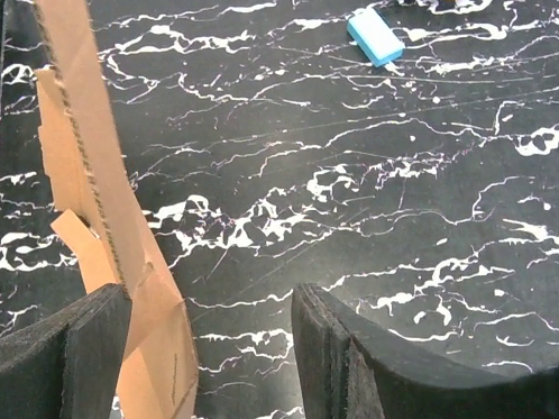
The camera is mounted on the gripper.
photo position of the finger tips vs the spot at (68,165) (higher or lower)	Lower.
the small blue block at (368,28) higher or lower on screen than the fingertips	Higher.
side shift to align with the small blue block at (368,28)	Right 152mm.
